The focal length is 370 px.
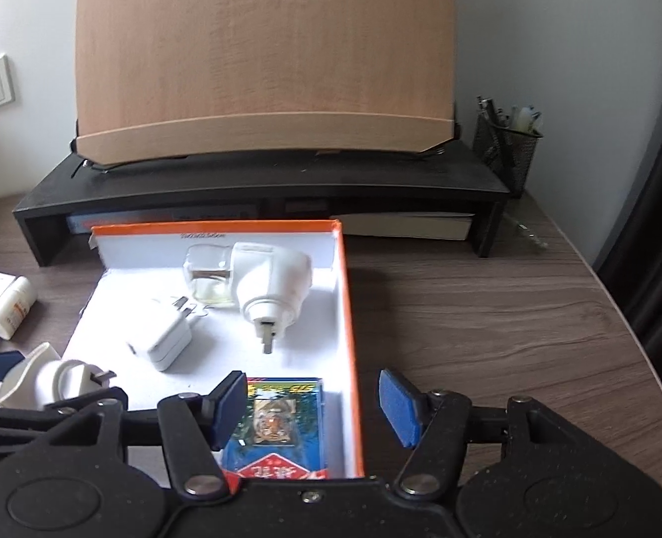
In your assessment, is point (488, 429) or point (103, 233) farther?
point (103, 233)

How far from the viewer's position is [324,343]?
0.259m

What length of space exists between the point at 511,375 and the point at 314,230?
0.193m

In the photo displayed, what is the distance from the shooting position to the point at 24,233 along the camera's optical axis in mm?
287

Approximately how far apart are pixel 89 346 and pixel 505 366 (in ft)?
1.070

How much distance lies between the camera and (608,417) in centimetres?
21.2

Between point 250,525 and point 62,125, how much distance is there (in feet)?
1.948

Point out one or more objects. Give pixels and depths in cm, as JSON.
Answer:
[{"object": "card pack", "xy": [283, 425], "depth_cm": 19.3}]

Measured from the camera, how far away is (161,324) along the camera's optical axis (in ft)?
0.761

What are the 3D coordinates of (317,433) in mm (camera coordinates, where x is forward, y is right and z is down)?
(190, -7, 90)

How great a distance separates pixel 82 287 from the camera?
29.8cm

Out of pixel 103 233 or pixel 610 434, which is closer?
pixel 610 434

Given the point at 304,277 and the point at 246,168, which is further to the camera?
the point at 246,168

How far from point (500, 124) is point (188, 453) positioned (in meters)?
0.470

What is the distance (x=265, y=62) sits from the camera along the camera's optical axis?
0.301 metres

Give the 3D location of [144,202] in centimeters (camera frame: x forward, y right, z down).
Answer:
(29.0, -16.1, -6.0)

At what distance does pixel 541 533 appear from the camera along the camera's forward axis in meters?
0.038

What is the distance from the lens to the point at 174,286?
0.301 m
